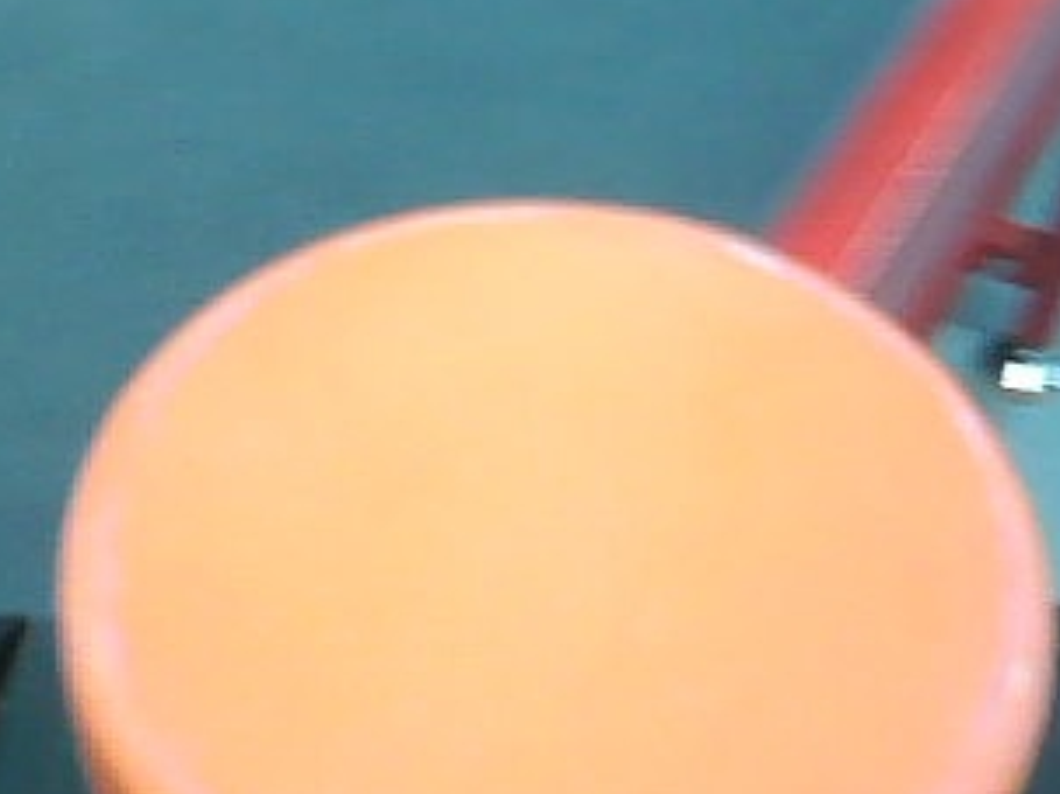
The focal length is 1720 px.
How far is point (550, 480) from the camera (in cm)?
9.2
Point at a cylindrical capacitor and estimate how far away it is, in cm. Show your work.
Location: (561, 585)
Endpoints: (64, 673), (1051, 673)
Apparent span = 1051 - 64 = 987 px
Actual span ≈ 4.6 cm
Distance = focal length × actual span / apparent span = 1720 × 4.6 / 987 = 8.0 cm
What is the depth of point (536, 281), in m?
0.10
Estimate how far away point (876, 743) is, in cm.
7.9
